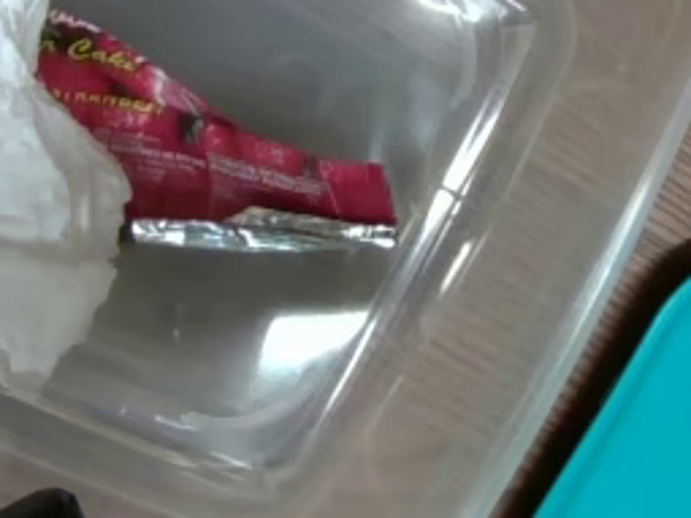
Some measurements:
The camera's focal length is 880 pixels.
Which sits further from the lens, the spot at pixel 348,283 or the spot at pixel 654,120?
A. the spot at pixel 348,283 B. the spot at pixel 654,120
A.
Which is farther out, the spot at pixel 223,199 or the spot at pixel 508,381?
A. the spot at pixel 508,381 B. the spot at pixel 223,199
A.
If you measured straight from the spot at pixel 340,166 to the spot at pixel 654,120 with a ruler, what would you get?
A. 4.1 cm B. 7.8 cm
B.
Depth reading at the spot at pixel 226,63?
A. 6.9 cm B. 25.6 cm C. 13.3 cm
B.
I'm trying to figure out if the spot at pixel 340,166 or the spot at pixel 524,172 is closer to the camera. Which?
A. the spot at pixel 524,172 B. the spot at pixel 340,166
B.
